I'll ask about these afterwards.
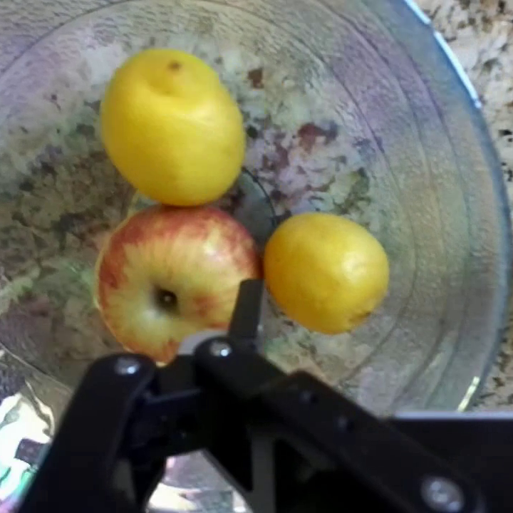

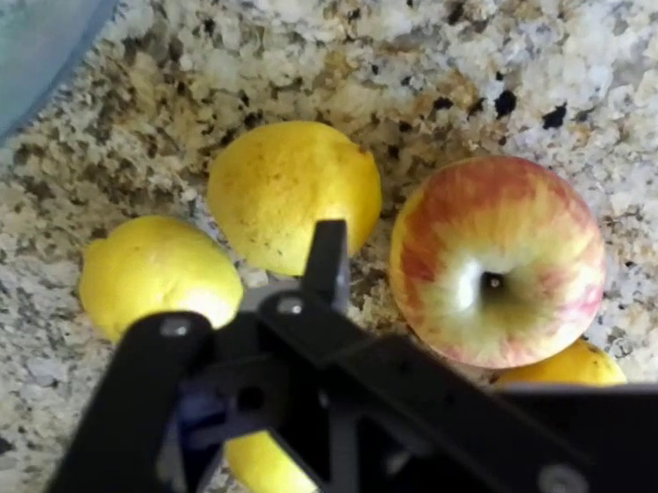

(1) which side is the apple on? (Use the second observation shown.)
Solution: Right.
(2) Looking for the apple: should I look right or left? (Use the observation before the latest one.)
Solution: Left.
